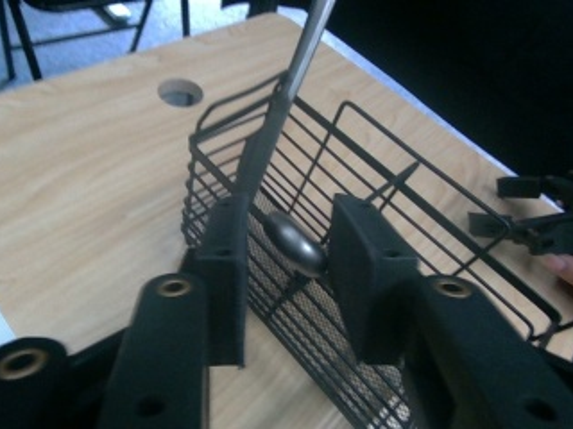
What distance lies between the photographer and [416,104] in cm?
153.1

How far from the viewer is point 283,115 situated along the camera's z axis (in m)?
0.249

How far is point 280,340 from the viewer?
0.929 ft

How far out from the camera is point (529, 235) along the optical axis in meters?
0.349

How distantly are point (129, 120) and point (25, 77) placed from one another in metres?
1.073

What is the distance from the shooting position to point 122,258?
28.9 centimetres

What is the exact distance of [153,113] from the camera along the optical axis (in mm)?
387

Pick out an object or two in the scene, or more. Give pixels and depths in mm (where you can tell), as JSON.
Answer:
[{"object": "long metal utensil", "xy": [296, 81], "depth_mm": 244}, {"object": "black wire basket", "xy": [401, 179]}]

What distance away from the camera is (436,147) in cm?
48.0

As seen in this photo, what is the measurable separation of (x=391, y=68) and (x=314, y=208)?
3.860ft

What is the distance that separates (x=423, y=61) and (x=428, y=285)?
4.503 ft

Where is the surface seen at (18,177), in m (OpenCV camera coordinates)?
(-0.223, -0.031, 0.303)

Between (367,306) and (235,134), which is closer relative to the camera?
(367,306)

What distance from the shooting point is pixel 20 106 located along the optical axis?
0.347 m

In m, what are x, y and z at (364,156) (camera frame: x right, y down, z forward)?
(0.046, -0.035, 0.236)

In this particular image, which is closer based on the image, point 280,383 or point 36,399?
point 36,399

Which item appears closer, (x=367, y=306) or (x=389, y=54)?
(x=367, y=306)

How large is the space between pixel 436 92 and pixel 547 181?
0.983 m
